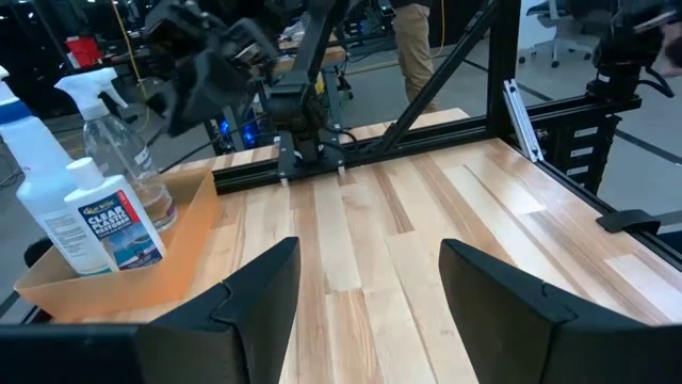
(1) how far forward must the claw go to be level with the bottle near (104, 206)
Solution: Something like 10.8 in.
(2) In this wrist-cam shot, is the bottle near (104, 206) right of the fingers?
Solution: no
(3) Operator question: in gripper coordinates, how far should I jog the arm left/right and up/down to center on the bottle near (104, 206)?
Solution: The gripper should go 11.4 in left and 3.7 in down.
